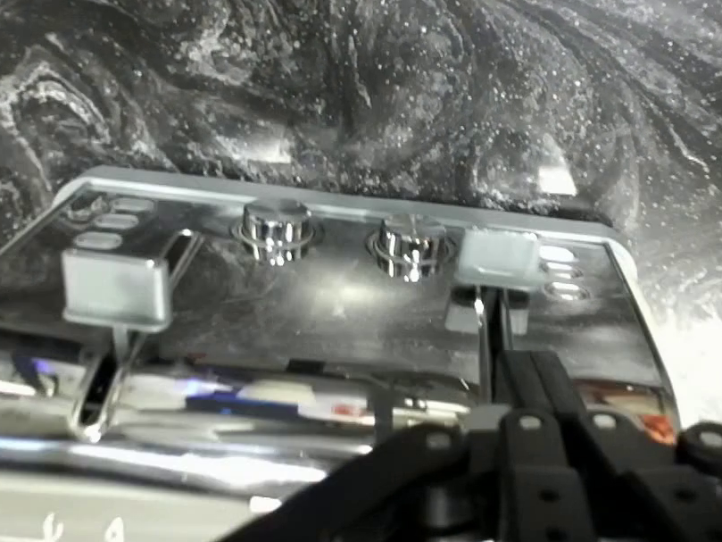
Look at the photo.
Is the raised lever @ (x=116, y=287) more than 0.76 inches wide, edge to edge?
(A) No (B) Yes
(B) Yes
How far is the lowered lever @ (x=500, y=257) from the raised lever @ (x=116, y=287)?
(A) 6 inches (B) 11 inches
(A) 6 inches
